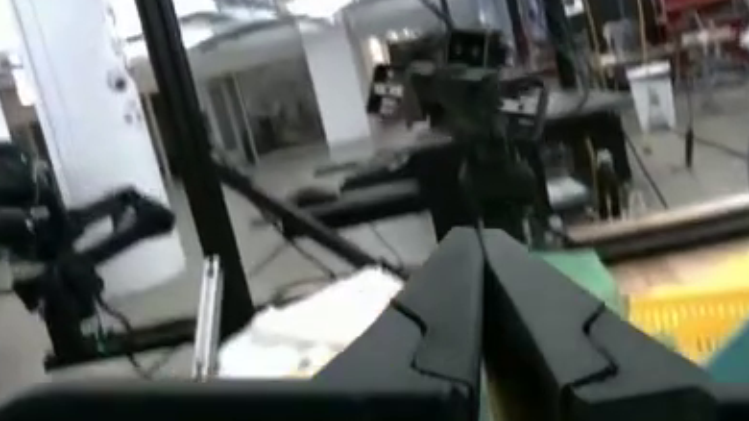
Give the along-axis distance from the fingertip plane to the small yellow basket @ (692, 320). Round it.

32 centimeters

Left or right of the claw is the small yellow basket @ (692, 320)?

Right

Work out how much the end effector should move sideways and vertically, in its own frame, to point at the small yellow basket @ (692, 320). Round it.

20 centimeters right, then 24 centimeters down

